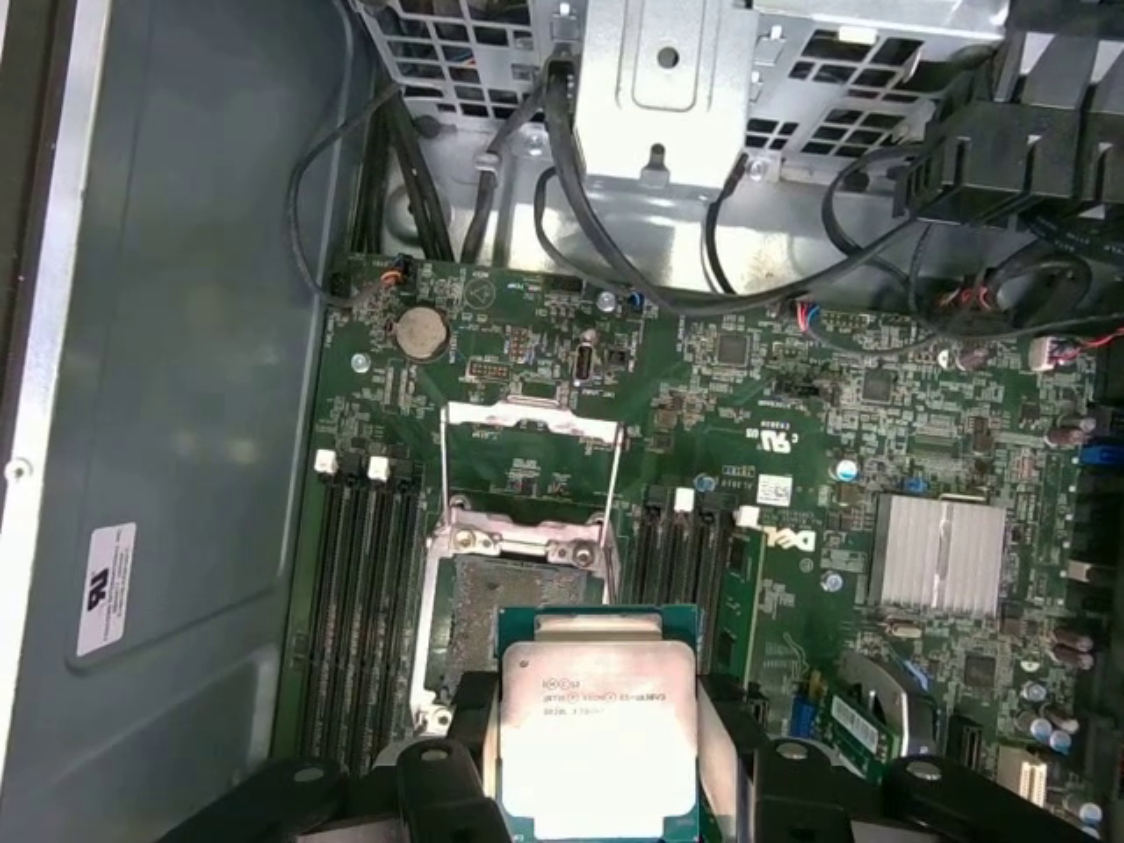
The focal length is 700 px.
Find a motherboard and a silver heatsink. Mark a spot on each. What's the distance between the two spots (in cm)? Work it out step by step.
Motherboard: at (533, 439), depth ≈ 27.5 cm
Silver heatsink: at (938, 548), depth ≈ 25.9 cm
Difference in the image plane ≈ 15.7 cm
Depth difference = 27.5 - 25.9 = 1.6 cm
Total distance = sqrt(difference in the image plane^2 + depth difference^2) = sqrt(15.7^2 + 1.6^2) = 15.8 cm
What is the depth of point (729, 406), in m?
0.274
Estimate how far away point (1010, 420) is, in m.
0.271
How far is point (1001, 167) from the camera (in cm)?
19.9
